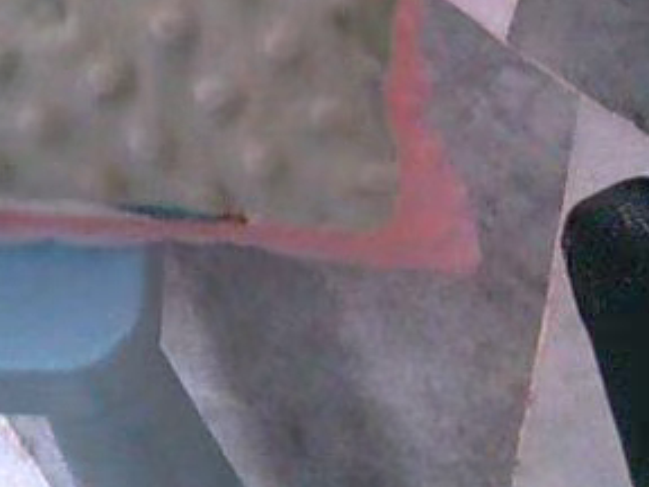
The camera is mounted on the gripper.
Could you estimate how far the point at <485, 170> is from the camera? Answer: 67.3 cm
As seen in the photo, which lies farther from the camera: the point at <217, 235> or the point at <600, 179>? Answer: the point at <600, 179>
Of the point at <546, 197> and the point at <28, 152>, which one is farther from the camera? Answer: the point at <546, 197>
